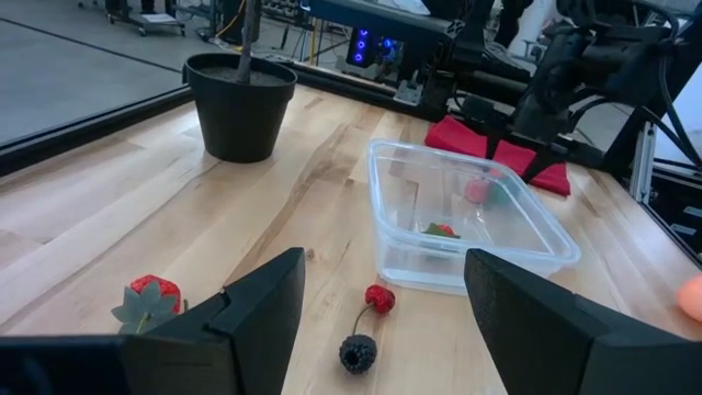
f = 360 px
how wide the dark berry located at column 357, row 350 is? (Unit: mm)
~24 millimeters.
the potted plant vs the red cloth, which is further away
The red cloth.
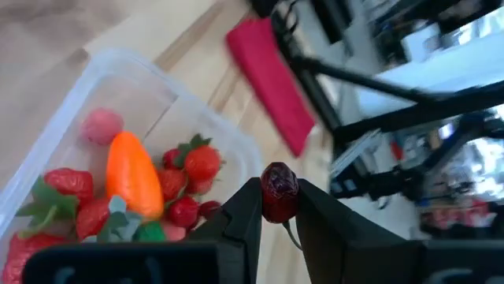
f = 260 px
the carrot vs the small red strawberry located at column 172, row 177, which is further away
The small red strawberry.
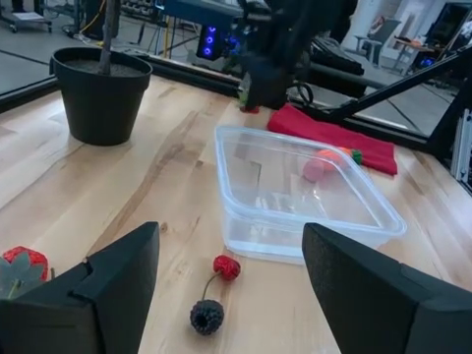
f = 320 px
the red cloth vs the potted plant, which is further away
The red cloth.
